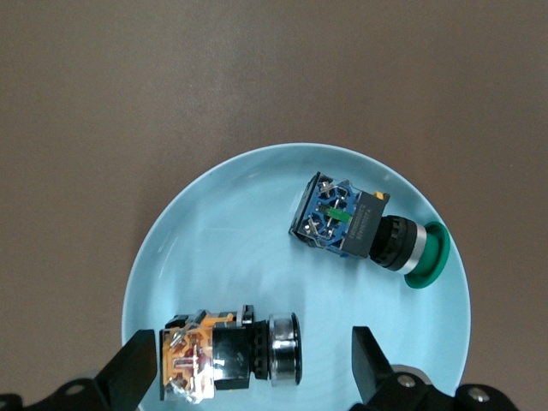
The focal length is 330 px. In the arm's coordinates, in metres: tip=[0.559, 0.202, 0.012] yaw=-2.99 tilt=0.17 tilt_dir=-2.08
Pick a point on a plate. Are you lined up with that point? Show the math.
Plate: pixel (241, 230)
Where the gripper would land: (255, 334)
Offset right in the picture ≈ -0.006 m
Offset up in the picture ≈ 0.052 m
Picture right, in the arm's axes = (cos(yaw), sin(yaw)) = (cos(-2.99), sin(-2.99)) = (-0.989, -0.151)
Picture up, in the arm's axes = (-sin(yaw), cos(yaw)) = (0.151, -0.989)
Move = offset right × picture right + offset up × picture up = -0.006 × (-0.989, -0.151) + 0.052 × (0.151, -0.989) = (0.014, -0.051) m
New position = tip + move = (0.559, 0.202) + (0.014, -0.051) = (0.573, 0.151) m
Length of the move = √(0.014² + (-0.051)²) = 0.053 m
Lined up (within 0.02 m)? 0.053 ≥ 0.02, so no
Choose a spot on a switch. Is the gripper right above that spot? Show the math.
Switch: pixel (225, 352)
Where the gripper would land: (255, 334)
Offset right in the picture ≈ -0.015 m
Offset up in the picture ≈ -0.003 m
Picture right, in the arm's axes = (cos(yaw), sin(yaw)) = (cos(-2.99), sin(-2.99)) = (-0.989, -0.151)
Picture up, in the arm's axes = (-sin(yaw), cos(yaw)) = (0.151, -0.989)
Move = offset right × picture right + offset up × picture up = -0.015 × (-0.989, -0.151) + (-0.003) × (0.151, -0.989) = (0.014, 0.005) m
New position = tip + move = (0.559, 0.202) + (0.014, 0.005) = (0.573, 0.207) m
Length of the move = √(0.014² + 0.005²) = 0.015 m
Lined up (within 0.02 m)? 0.015 < 0.02, so yes
